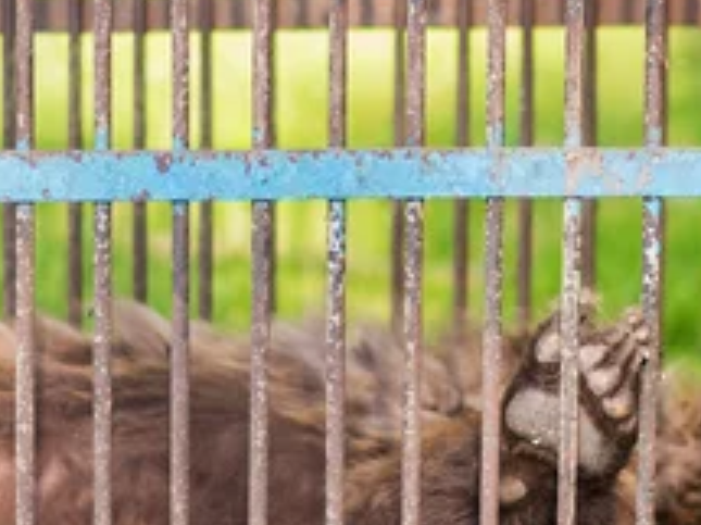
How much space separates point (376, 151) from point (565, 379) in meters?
0.44

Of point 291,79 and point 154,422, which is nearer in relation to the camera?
point 154,422

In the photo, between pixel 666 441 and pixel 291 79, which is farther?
pixel 291 79

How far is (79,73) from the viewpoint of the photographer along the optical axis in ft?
18.2

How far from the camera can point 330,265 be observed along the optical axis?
13.8ft

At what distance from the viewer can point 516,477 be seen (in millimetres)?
4615

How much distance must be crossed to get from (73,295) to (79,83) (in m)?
0.41

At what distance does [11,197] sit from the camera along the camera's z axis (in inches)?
163

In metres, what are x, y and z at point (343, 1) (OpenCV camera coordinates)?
(-0.01, -0.37, 4.11)

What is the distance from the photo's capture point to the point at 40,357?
5.11m

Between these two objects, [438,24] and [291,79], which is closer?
[438,24]

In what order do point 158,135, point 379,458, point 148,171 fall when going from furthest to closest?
1. point 158,135
2. point 379,458
3. point 148,171

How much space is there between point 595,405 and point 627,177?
366 millimetres

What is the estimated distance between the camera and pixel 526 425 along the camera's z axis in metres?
4.44

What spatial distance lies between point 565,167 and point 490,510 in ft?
1.68

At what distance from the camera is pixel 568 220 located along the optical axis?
4160mm

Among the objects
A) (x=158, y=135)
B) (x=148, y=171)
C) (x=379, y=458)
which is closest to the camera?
(x=148, y=171)

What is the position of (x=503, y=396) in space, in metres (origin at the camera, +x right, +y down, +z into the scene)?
(0.24, 0.21, 4.55)

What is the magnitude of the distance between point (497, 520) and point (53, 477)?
895 millimetres

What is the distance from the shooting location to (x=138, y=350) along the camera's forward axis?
515cm

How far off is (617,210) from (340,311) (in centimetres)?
447

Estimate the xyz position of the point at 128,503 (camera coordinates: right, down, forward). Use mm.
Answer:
(-378, 411, 4972)

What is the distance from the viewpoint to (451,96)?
356 inches
